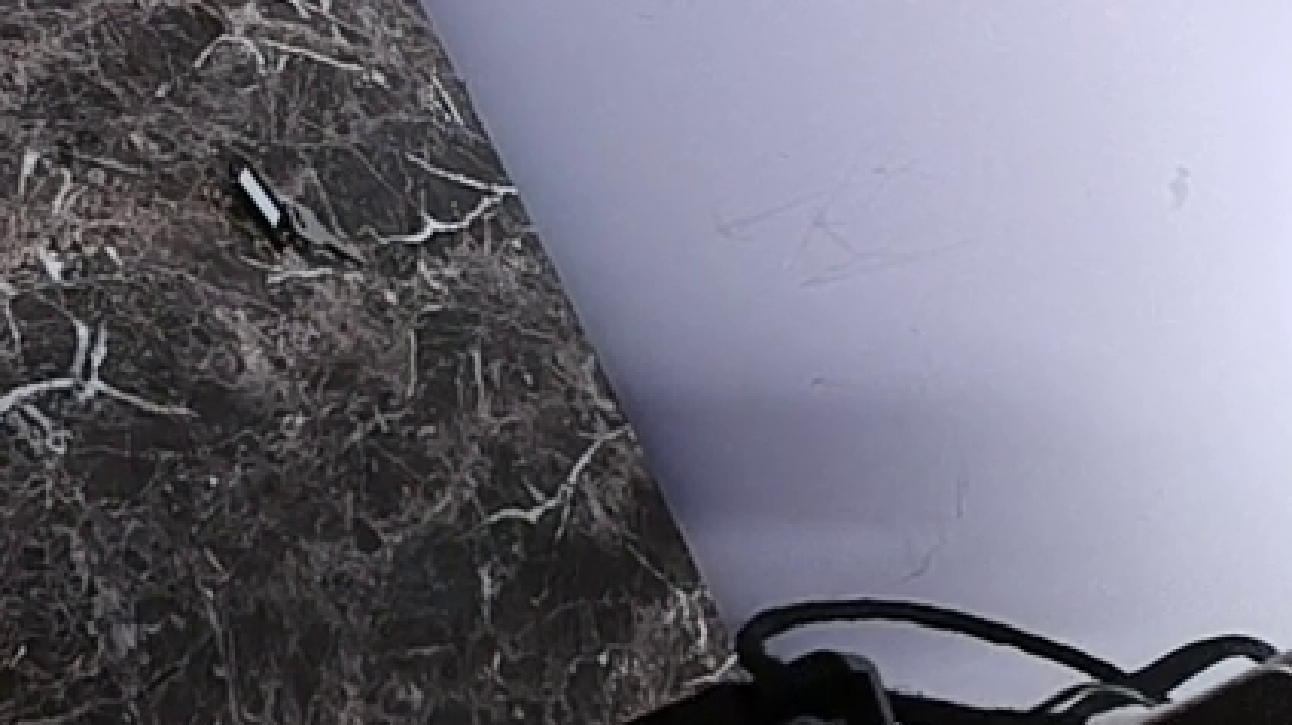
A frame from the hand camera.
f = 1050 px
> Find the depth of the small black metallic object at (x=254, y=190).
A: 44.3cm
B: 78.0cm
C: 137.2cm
A
